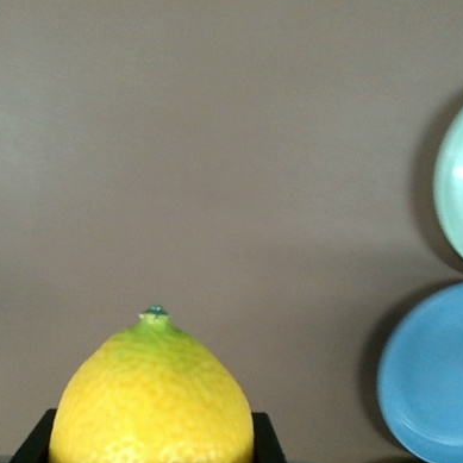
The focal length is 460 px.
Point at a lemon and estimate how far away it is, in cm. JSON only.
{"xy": [151, 442], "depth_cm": 10.9}
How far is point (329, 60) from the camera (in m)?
0.417
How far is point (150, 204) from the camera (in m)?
0.440
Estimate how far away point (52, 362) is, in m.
0.470
